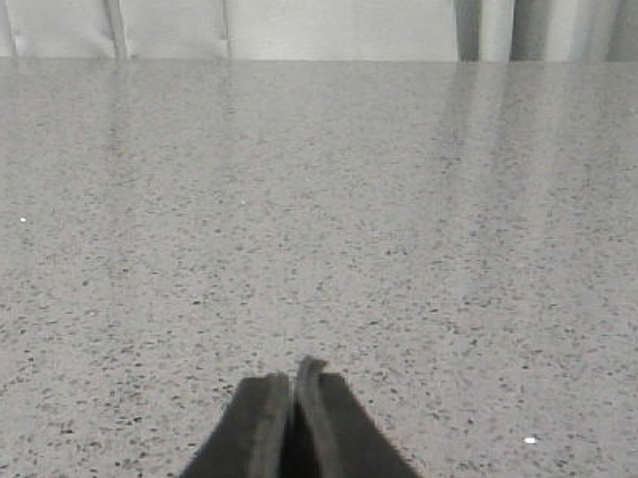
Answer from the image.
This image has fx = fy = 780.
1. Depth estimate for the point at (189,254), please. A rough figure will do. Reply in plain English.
The distance from the camera to the point at (189,254) is 13in.
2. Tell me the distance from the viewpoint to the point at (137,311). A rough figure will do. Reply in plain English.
Measured from the camera, the point at (137,311) is 12in away.
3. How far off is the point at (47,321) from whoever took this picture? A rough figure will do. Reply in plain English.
From the viewpoint of this photo, the point at (47,321) is 11in away.
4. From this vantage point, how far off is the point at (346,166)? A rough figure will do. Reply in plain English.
The camera depth at the point at (346,166) is 17in.
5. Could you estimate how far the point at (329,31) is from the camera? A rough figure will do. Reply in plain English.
The photo places the point at (329,31) at a depth of 26in.
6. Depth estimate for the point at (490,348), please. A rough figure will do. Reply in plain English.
As far as I can tell, the point at (490,348) is 11in from the camera.
